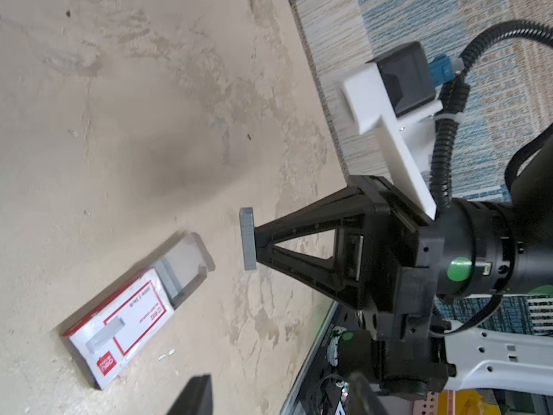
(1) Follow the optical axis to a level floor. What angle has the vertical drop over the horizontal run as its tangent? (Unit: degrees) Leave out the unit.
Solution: 32
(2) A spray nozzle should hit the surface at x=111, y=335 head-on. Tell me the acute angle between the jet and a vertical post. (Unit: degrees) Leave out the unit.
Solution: 2
